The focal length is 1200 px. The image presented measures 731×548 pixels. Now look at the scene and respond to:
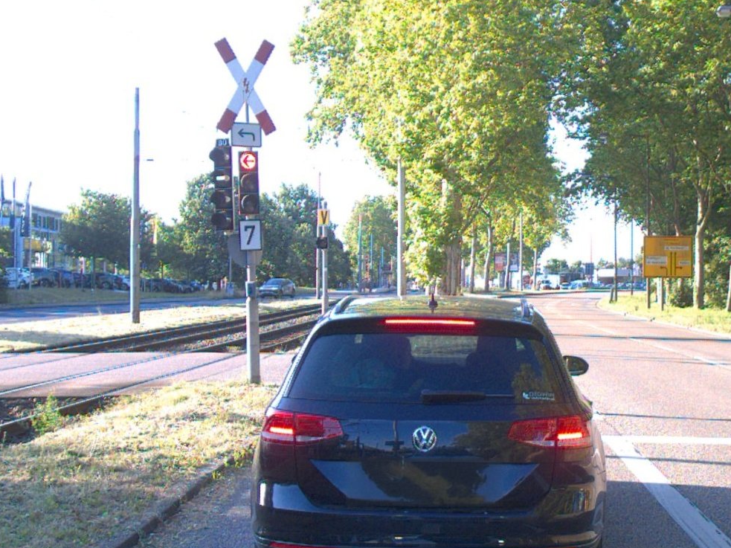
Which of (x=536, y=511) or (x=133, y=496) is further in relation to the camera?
(x=133, y=496)

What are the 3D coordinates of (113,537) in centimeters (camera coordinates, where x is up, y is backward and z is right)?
(-143, -699, -142)

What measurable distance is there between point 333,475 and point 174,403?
894 cm

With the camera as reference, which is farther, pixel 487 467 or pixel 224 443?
pixel 224 443

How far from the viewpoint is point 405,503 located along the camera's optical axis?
5331mm

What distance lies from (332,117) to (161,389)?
48.0 m

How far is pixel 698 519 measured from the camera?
25.9 ft

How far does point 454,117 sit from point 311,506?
32.8m

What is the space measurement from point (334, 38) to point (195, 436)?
162 feet

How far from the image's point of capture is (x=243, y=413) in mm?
13013

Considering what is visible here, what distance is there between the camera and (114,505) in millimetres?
7779

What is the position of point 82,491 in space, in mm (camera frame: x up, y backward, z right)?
(-1377, -8154, -1861)

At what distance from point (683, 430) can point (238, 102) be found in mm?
7277

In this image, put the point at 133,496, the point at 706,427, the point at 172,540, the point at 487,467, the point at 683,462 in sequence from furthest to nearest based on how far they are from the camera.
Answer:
the point at 706,427
the point at 683,462
the point at 133,496
the point at 172,540
the point at 487,467

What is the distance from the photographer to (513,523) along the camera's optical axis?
211 inches

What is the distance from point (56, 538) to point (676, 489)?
15.2 feet

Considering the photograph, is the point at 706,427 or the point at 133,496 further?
the point at 706,427

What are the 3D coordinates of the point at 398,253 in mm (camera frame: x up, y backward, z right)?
(714, -43538, 1218)

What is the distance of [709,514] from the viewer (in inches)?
316

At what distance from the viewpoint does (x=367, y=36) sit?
146 ft

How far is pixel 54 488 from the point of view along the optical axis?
26.4ft

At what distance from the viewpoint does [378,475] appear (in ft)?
17.9

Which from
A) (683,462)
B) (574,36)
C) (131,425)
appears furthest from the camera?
(574,36)
